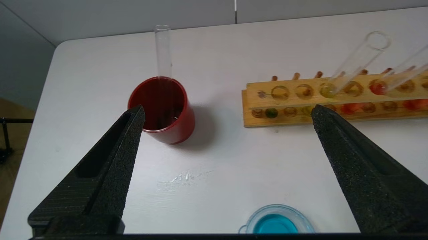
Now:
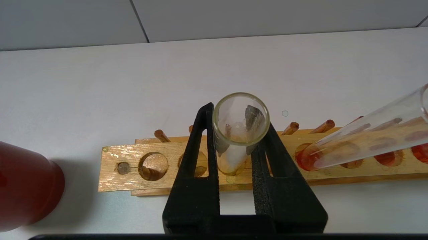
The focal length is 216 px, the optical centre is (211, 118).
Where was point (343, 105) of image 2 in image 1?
[394, 63]
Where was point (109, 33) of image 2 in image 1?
[209, 17]
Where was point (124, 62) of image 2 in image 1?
[220, 39]
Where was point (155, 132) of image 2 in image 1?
[272, 77]
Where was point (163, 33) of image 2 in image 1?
[249, 15]
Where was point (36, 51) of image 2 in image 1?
[152, 34]
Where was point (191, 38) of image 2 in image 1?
[269, 19]
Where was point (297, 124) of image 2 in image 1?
[365, 70]
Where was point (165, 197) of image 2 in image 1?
[265, 128]
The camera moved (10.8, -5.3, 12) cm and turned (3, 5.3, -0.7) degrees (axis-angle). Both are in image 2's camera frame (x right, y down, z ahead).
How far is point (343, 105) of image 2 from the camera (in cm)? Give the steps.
Same point in image 1: (394, 63)
Lens distortion: small
With the camera's turn undone = (394, 63) rotated by (-3, -5.3, 0.7) degrees = (361, 80)
Shift in y = 80 - 105 = -25 px
Pixels from centre = 80 - 118 = -38 px
Depth = (focal length · move down - pixels from centre · move ahead) / shift = (216 · (-5.3) - (-38) · 12) / (-25) = (-1144.8 - (-456)) / (-25) = -688.8 / (-25) = 27.6 cm
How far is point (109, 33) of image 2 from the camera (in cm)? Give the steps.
Same point in image 1: (209, 17)
Lens distortion: small
With the camera's turn undone = (209, 17) rotated by (-3, -5.3, 0.7) degrees = (190, 30)
Shift in x = 190 - 109 = 81 px
Pixels from centre = 190 - 211 = -21 px
Depth = (focal length · move right - pixels from centre · move ahead) / shift = (216 · 10.8 - (-21) · 12) / 81 = (2332.8 - (-252)) / 81 = 2584.8 / 81 = 31.9 cm
